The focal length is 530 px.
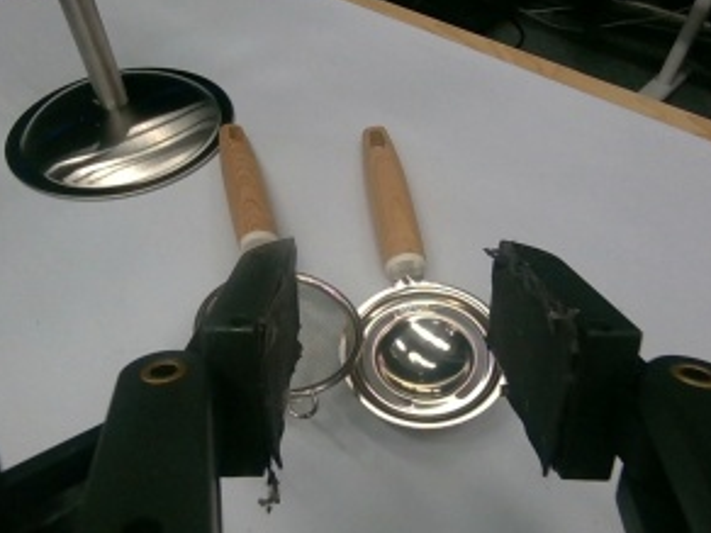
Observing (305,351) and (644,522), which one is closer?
(644,522)

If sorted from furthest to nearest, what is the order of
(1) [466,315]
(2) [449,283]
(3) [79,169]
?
(3) [79,169] → (2) [449,283] → (1) [466,315]

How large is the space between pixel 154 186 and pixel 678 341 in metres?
0.289

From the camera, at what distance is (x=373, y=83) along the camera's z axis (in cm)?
39.0

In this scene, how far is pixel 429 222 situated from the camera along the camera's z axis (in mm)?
298

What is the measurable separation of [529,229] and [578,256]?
0.029m

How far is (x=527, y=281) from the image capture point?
0.290ft

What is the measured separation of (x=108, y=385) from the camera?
0.230 meters

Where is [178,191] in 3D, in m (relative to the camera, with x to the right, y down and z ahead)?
(-0.105, -0.045, 0.312)

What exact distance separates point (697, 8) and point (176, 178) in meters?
1.534

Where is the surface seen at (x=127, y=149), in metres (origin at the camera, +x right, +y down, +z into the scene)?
(-0.143, -0.074, 0.328)

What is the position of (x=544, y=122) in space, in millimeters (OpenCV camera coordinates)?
(128, -97, 360)

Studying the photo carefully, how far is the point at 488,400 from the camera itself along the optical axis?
21.2 cm

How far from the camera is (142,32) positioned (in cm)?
44.1

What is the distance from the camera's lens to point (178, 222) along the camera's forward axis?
29.4 centimetres

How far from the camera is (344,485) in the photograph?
20.5 centimetres

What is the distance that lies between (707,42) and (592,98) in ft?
5.641

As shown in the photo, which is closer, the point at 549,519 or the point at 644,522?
the point at 644,522

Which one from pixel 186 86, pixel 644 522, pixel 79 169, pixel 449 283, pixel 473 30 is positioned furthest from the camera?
pixel 473 30

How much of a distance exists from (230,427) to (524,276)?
0.053m

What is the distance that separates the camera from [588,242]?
29.0 cm

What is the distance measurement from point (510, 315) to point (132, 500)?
6.7 cm

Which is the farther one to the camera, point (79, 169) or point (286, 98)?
point (286, 98)
